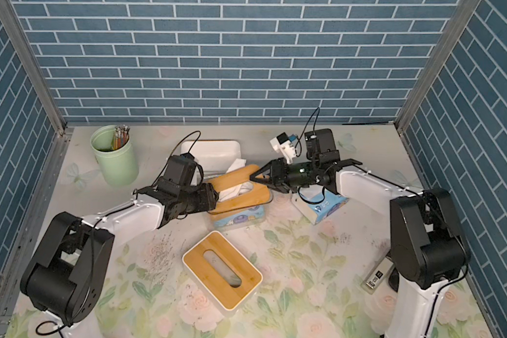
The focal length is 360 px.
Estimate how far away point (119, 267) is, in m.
0.916
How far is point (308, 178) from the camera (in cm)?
83.9
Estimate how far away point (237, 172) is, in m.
0.968
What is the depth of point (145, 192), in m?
0.699
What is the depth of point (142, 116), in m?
1.250
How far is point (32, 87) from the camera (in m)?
1.106
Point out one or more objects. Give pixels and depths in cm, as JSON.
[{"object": "bundle of coloured pencils", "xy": [121, 133], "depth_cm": 95.8}]
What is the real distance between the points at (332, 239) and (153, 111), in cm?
70.6
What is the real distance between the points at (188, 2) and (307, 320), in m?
0.837
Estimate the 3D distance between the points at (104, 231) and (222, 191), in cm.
46.6
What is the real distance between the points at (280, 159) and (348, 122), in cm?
53.7
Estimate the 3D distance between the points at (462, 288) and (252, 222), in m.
0.537
